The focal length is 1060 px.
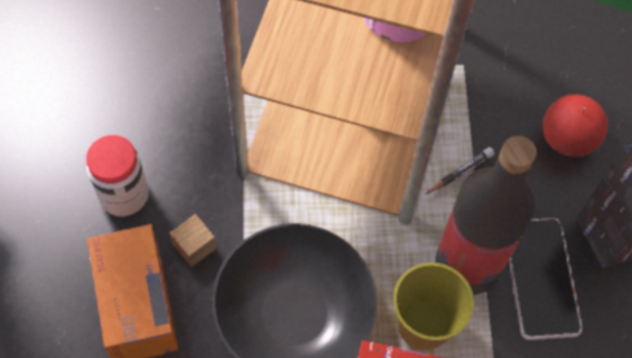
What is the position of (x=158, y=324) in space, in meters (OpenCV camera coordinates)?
(-0.167, 0.155, 1.123)

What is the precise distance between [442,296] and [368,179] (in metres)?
0.171

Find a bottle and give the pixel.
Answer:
(490, 217)

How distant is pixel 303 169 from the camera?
50.23 inches

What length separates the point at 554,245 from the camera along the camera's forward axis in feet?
4.078

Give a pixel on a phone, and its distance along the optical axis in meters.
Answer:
(544,283), 1.224 meters

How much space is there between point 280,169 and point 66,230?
264mm

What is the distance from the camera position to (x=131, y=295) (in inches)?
44.72

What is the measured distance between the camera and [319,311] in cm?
120.6

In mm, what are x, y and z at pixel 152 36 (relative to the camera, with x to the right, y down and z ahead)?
(-211, -183, 1355)

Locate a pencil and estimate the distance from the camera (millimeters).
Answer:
(462, 169), 1277 millimeters

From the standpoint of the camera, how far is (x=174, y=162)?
1.283m

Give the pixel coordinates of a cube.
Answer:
[193, 240]

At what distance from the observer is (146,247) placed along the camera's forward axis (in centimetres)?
115.9

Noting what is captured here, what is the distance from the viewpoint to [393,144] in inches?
50.88

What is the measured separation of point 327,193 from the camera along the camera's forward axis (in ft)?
4.149
